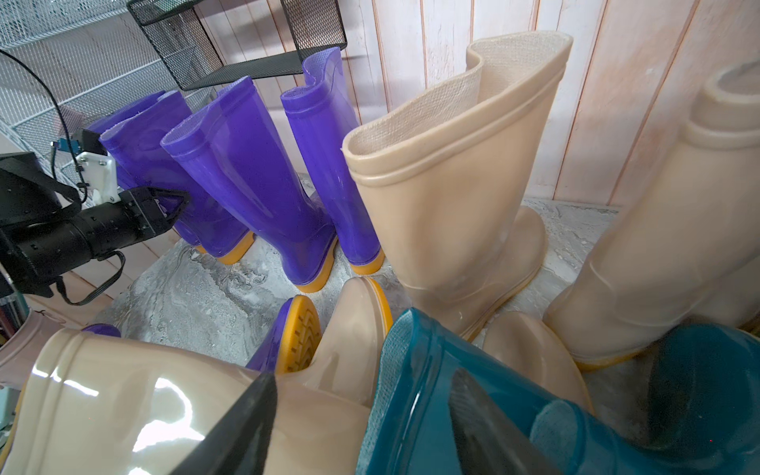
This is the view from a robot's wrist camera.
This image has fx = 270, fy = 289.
What lateral offset separates the treaded orange sole near (298, 333) from the gripper's fingertips?
Answer: I'd say 7.9 cm left.
So is the fallen teal boot near (432, 370) left of the fingers, or right of them?
Answer: It's right for the fallen teal boot near (432, 370).
fingertips to the treaded orange sole near (298, 333), forward component along the tool axis only?
Answer: Close to 16.4 cm.
